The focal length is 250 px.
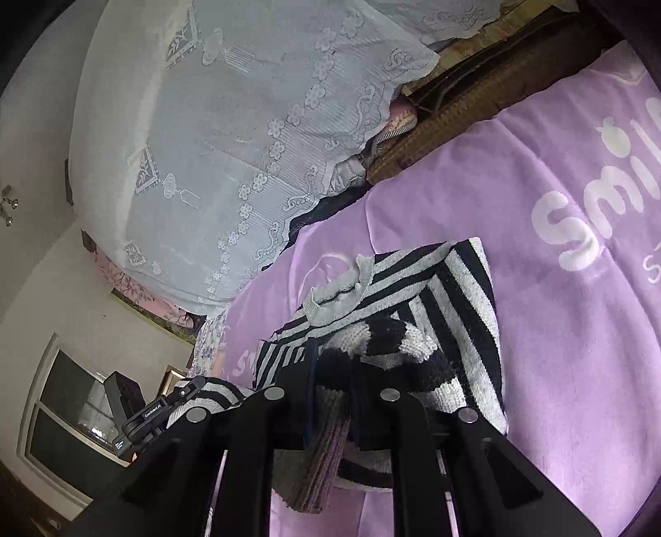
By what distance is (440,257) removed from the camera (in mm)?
238

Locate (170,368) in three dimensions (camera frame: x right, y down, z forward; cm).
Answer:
(-118.3, 65.0, 150.7)

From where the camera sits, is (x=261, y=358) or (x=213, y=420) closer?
(x=213, y=420)

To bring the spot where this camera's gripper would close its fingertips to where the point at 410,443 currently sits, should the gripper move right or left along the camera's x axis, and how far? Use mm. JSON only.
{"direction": "right", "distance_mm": 20}

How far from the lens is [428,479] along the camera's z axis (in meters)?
0.044

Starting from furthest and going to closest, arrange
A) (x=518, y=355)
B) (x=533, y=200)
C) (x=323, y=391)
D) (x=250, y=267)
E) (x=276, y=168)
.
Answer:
(x=250, y=267) → (x=276, y=168) → (x=533, y=200) → (x=518, y=355) → (x=323, y=391)

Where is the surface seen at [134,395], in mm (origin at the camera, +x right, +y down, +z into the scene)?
(-303, 178, 273)

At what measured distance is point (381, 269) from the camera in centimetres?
30.6

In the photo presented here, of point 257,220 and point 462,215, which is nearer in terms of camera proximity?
point 462,215

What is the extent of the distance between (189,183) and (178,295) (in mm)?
638

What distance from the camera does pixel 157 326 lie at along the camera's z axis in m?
1.591

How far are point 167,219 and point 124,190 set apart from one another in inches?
9.26

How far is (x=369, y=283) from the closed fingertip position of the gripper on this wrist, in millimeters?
196

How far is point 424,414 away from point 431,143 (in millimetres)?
486

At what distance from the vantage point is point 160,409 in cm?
24.9

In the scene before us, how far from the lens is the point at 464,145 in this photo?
0.250 metres

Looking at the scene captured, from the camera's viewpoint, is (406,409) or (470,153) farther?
(470,153)

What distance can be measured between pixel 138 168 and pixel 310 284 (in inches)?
28.27

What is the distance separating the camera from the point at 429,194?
273 mm

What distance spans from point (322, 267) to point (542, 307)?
0.354 m

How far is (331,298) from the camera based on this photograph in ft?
1.252

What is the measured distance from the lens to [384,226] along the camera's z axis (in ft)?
1.082

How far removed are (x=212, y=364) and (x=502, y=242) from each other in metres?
0.933

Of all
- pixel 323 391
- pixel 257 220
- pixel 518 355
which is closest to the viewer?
pixel 323 391

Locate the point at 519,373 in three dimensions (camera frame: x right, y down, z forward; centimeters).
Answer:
(12.1, 6.1, 12.2)

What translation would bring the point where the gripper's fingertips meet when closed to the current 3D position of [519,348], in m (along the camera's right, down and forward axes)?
(0.124, 0.010, 0.001)

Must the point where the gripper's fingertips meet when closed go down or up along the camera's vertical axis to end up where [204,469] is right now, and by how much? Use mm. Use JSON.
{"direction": "down", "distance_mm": 19}
